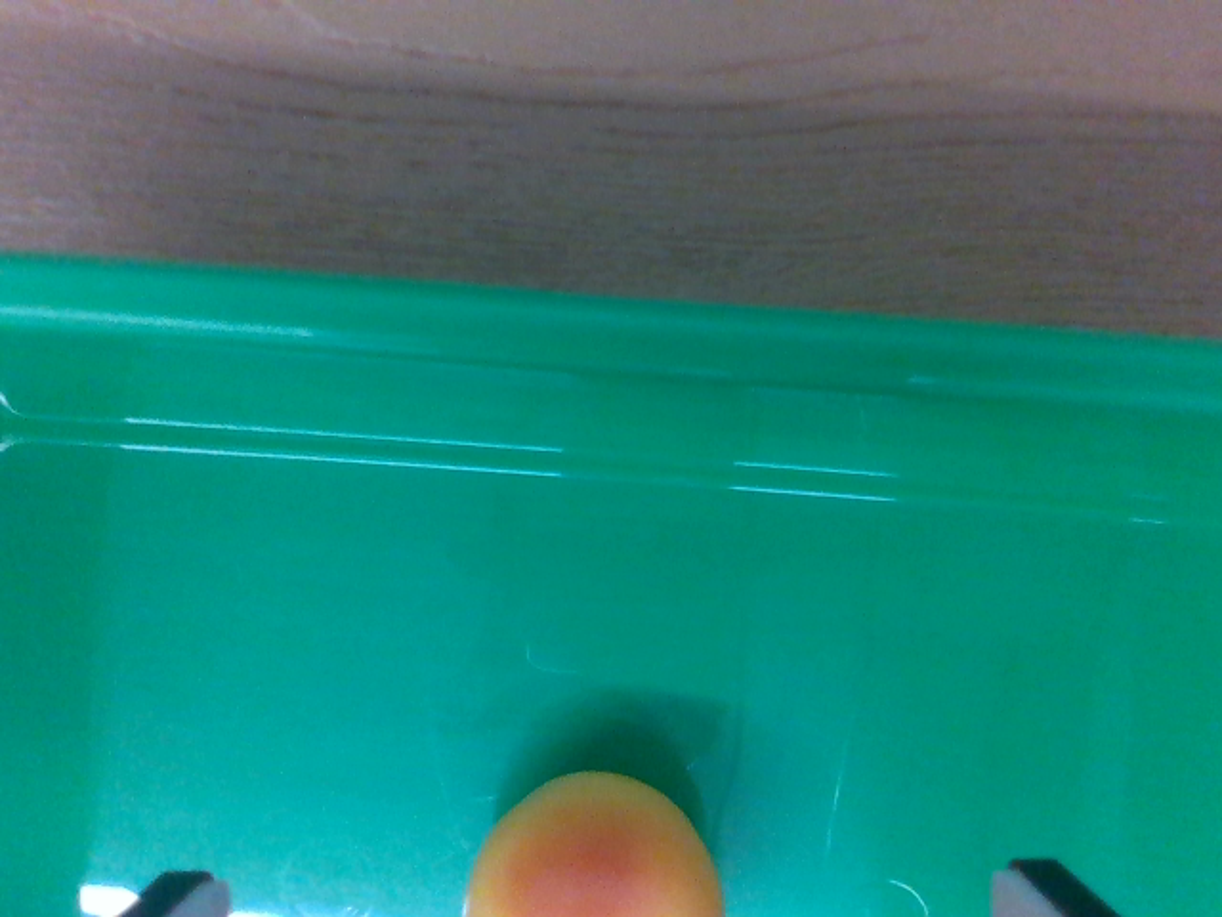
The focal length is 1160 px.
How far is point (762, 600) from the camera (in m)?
0.310
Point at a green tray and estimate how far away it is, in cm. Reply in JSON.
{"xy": [575, 344], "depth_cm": 18.3}
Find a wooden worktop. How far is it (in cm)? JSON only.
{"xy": [611, 172], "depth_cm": 31.0}
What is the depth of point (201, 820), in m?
0.313
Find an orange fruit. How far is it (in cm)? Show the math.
Location: (596, 851)
Edges: (484, 844), (705, 844)
Span in pixels = 705 − 484 = 221 px
True span ≈ 5.3 cm
Depth = focal length × true span ÷ span in pixels = 1160 × 5.3 ÷ 221 = 27.8 cm
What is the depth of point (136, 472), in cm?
30.9
